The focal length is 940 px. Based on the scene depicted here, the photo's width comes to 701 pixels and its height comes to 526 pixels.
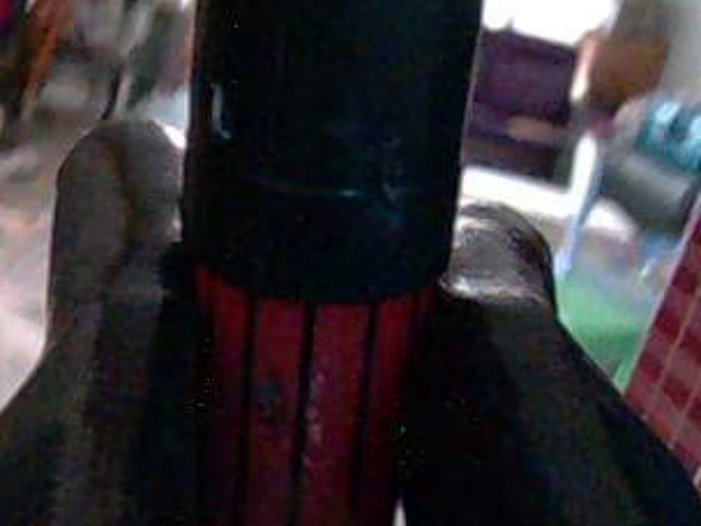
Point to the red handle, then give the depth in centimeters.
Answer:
(296, 467), 8.3 centimeters

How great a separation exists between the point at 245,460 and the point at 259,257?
0.065 feet

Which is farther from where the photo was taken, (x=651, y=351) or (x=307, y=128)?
(x=651, y=351)

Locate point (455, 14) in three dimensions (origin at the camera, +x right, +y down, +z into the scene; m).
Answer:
(0.008, -0.018, 0.070)

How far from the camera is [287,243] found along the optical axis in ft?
0.240

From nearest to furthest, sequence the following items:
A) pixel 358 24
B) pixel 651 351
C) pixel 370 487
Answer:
1. pixel 358 24
2. pixel 370 487
3. pixel 651 351

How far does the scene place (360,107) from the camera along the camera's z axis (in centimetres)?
6.9

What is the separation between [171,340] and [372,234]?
0.018 m

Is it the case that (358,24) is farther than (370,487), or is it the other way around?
(370,487)

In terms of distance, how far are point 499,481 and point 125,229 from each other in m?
0.040

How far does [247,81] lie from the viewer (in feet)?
0.227

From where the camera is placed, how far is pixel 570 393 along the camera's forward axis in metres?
0.074

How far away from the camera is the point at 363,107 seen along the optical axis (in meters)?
0.069

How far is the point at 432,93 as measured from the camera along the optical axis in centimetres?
7.1

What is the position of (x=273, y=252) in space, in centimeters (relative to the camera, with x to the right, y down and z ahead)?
(-0.6, -0.1, 7.4)

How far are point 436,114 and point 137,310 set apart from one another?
28 millimetres

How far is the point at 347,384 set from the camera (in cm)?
8.0

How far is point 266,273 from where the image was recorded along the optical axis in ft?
0.245
